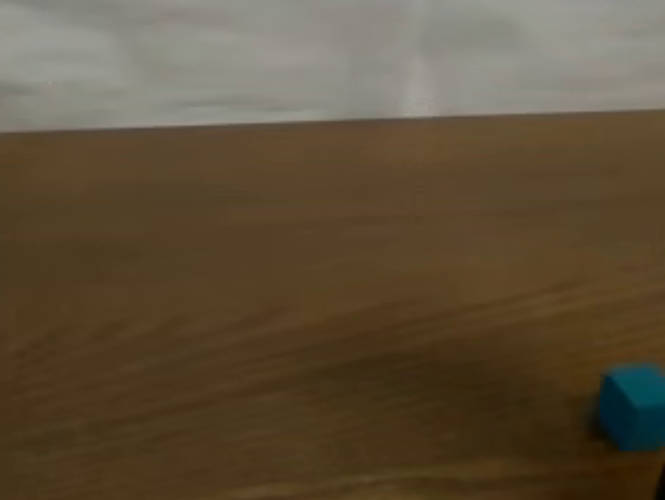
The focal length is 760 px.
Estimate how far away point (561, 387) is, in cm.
38.0
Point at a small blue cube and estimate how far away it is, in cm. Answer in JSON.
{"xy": [640, 401], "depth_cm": 33.6}
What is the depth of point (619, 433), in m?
0.345
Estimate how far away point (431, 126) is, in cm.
67.7
